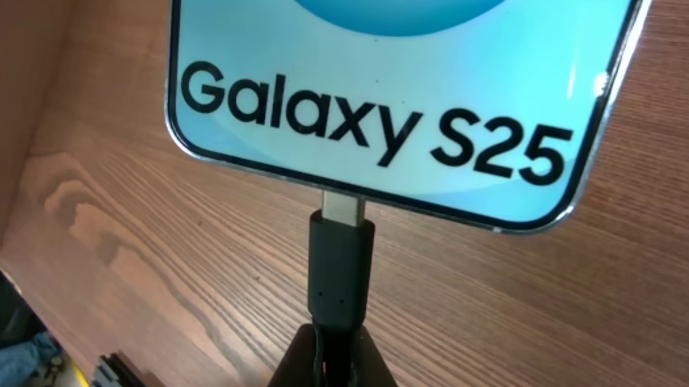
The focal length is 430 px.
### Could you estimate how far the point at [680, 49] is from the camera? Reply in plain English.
In this image, the depth of the point at [680, 49] is roughly 265 mm.

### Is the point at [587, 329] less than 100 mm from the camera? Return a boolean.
false

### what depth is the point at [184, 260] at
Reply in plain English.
The camera sees the point at [184, 260] at a depth of 468 mm.

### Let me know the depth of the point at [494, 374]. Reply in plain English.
The estimated depth of the point at [494, 374] from the camera is 294 mm.

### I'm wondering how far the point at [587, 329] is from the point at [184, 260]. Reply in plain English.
The 3D distance between the point at [184, 260] and the point at [587, 329] comes to 385 mm.

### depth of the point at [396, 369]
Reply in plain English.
Judging by eye, the point at [396, 369] is 329 mm from the camera.

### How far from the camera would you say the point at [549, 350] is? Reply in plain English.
The camera sees the point at [549, 350] at a depth of 280 mm.

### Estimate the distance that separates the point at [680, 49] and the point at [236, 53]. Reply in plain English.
The segment joining the point at [680, 49] and the point at [236, 53] has a length of 306 mm.

